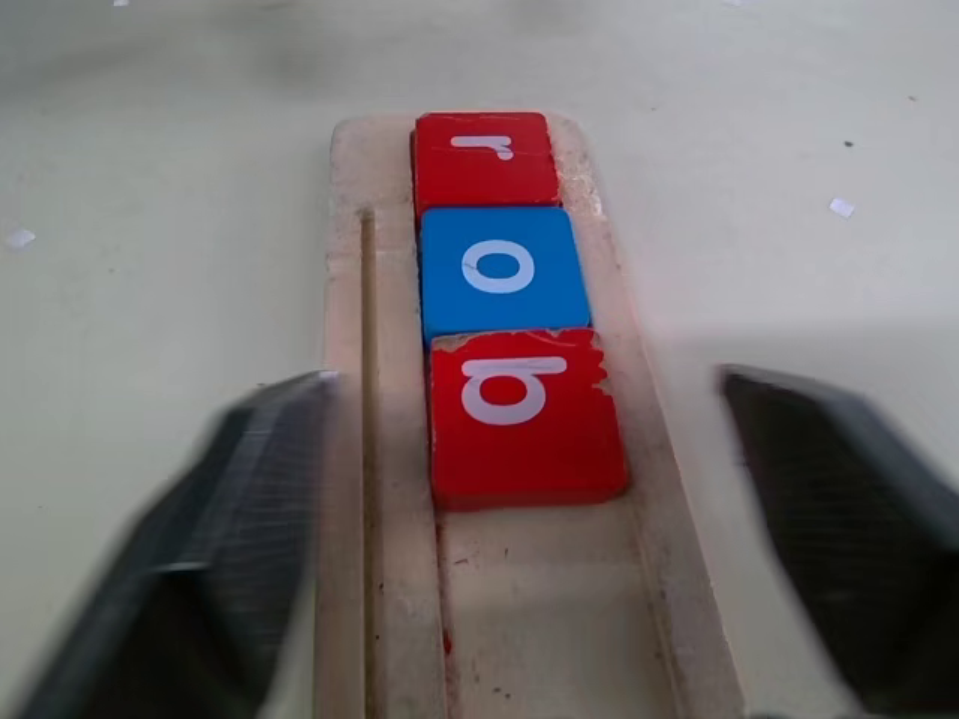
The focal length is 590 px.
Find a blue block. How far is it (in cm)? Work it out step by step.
Pixel: (501, 265)
Edges: (422, 277), (577, 260)
Size in the image = √((577 − 422)² + (277 − 260)²) = 156 px
Actual size ≈ 3.1 cm
Distance = focal length × actual size ÷ size in the image = 590 × 3.1 ÷ 156 = 11.7 cm
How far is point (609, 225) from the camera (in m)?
0.134
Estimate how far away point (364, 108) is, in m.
0.156
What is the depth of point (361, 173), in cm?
13.9
